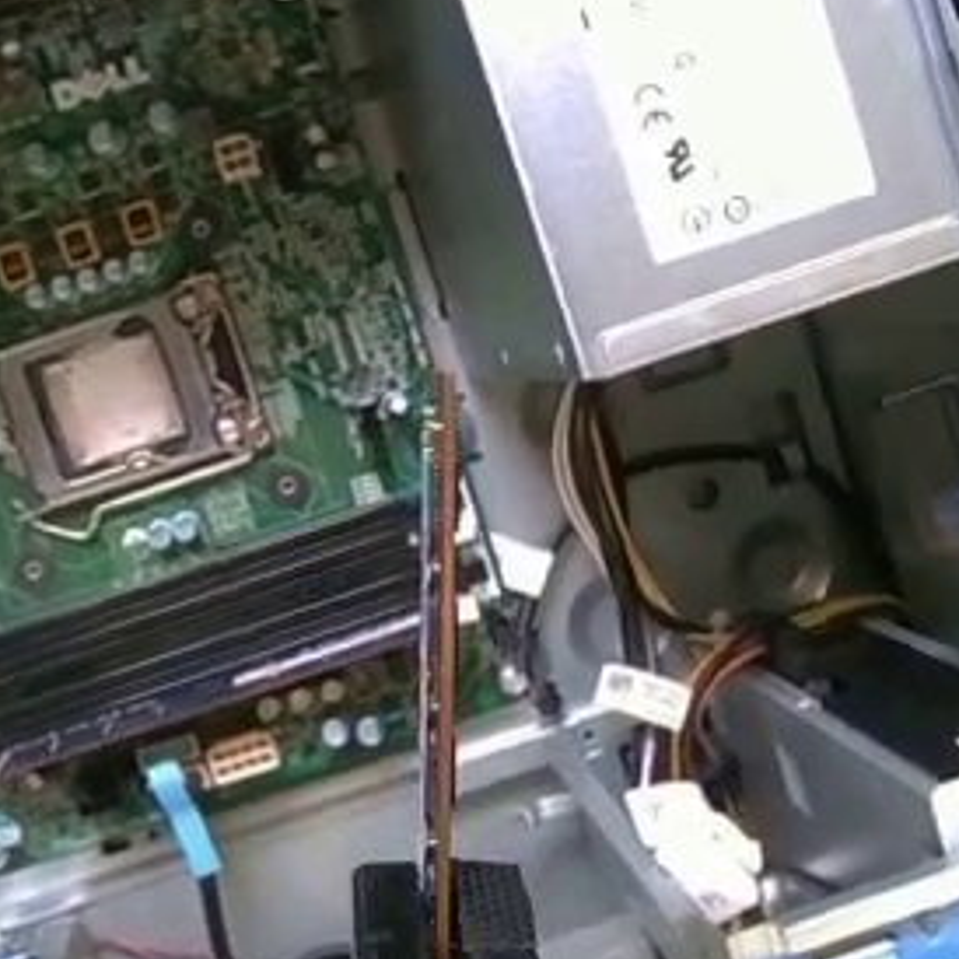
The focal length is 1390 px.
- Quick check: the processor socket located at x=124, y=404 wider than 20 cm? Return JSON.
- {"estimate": false}
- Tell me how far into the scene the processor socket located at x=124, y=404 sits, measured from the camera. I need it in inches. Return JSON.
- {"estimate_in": 15.1}
